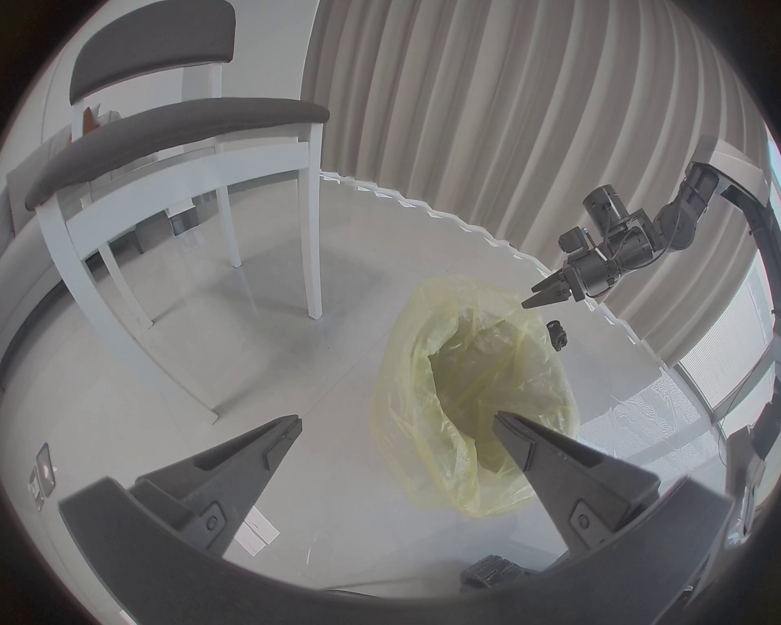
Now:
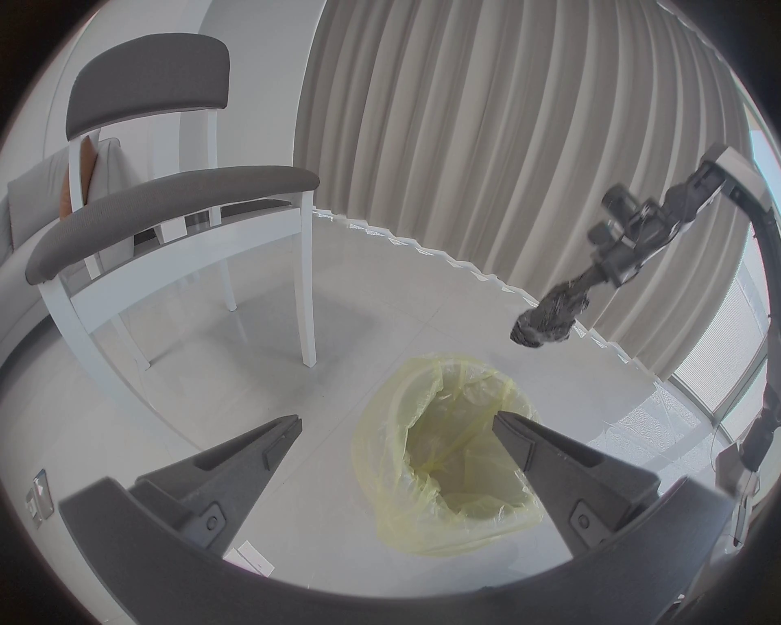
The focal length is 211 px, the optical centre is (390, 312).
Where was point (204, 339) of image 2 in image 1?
[208, 295]
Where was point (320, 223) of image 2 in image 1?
[326, 185]
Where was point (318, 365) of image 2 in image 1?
[324, 317]
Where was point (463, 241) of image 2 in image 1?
[475, 206]
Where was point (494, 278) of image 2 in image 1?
[507, 245]
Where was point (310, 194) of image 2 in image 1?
[319, 131]
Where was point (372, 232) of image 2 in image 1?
[381, 194]
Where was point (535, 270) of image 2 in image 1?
[548, 240]
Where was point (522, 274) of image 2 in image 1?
[534, 243]
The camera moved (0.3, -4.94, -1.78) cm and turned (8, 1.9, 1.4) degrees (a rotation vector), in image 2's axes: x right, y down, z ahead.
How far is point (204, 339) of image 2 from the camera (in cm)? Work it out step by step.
Match in image 1: (208, 295)
Lens distortion: too large to triangulate
Estimated depth ≈ 51.7 cm
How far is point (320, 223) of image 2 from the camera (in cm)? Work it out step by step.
Match in image 1: (326, 185)
Lens distortion: too large to triangulate
Estimated depth ≈ 153.0 cm
